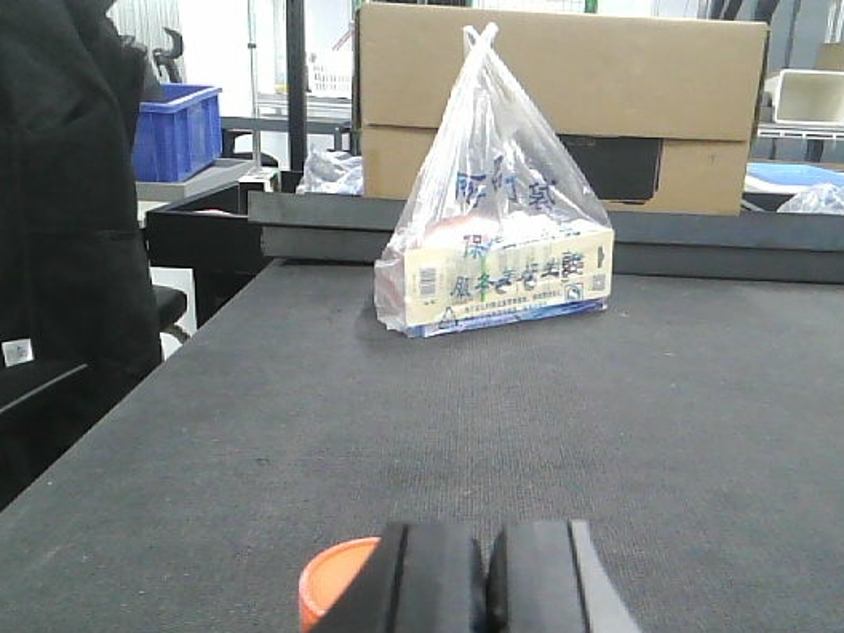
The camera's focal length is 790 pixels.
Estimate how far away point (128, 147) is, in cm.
98.1
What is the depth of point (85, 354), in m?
0.945
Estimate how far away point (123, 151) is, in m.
0.964
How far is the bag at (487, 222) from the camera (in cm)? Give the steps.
True size ≈ 24.5 cm
Edge pixels: (462, 64), (503, 323)
Size in pixels = √((503 − 462)² + (323 − 64)²) = 262 px
Depth = focal length × true size ÷ size in pixels = 790 × 24.5 ÷ 262 = 73.9 cm
